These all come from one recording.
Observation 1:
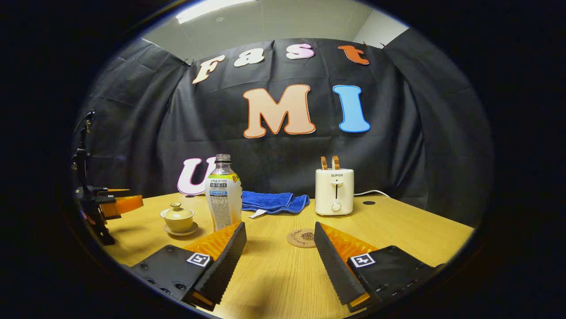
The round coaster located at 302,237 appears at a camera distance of 29.6 cm.
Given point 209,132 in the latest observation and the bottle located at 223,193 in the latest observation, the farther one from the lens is point 209,132 in the latest observation.
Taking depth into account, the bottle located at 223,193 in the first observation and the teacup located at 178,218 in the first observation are 17.5 cm apart.
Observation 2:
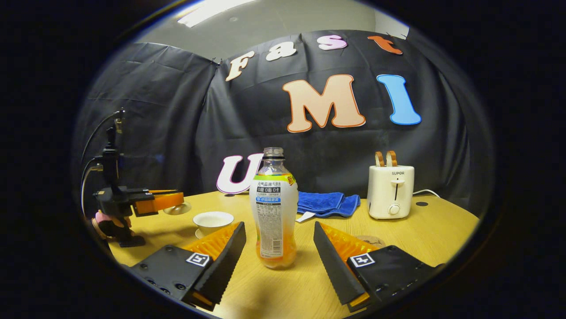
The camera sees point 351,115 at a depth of 56.4 cm.
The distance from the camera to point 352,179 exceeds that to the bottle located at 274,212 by 44.8 cm.
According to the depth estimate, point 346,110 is 57.2 cm from the camera.
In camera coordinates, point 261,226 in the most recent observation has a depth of 15.8 cm.
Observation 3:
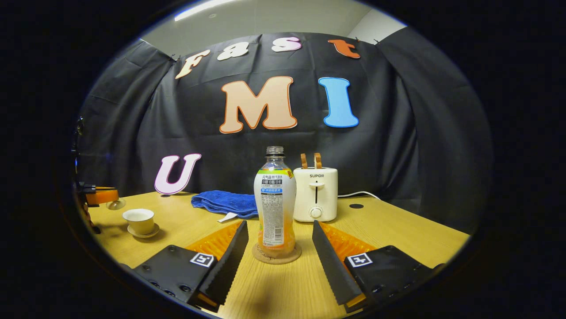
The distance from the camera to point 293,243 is 21.1 cm.
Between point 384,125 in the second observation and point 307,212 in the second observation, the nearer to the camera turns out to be point 307,212 in the second observation.
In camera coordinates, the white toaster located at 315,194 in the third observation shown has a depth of 35.3 cm.
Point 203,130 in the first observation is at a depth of 82.3 cm.
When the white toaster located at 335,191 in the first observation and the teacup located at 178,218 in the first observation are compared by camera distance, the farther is the white toaster.
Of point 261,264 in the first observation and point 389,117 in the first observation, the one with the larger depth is point 389,117 in the first observation.
